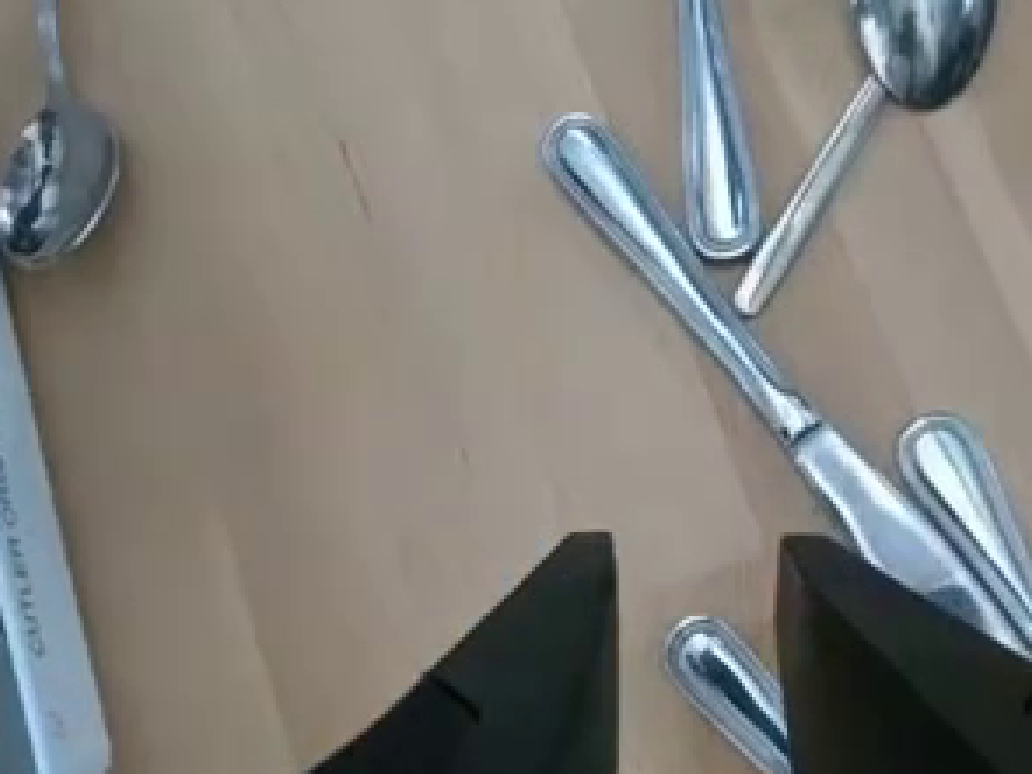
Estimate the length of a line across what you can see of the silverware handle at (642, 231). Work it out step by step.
True span: about 11.1 cm
Endpoints: (555, 123), (802, 432)
Span in the image = sqrt((802 - 555)^2 + (432 - 123)^2) = 396 px
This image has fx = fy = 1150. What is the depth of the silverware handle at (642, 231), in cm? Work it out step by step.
Depth = focal length * true span / span in the image = 1150 * 11.1 / 396 = 32.2 cm
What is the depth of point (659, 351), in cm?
31.3
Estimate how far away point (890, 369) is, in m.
0.303
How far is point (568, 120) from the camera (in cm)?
32.6
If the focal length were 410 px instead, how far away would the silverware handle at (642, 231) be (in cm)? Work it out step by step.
Depth = focal length * true span / span in the image = 410 * 11.1 / 396 = 11.5 cm
